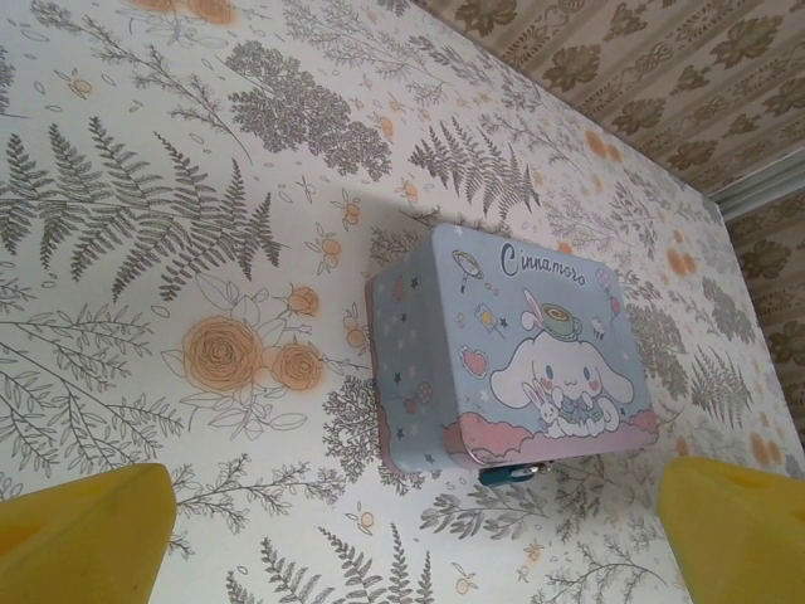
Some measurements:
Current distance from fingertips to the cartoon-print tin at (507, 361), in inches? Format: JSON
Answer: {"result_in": 7}
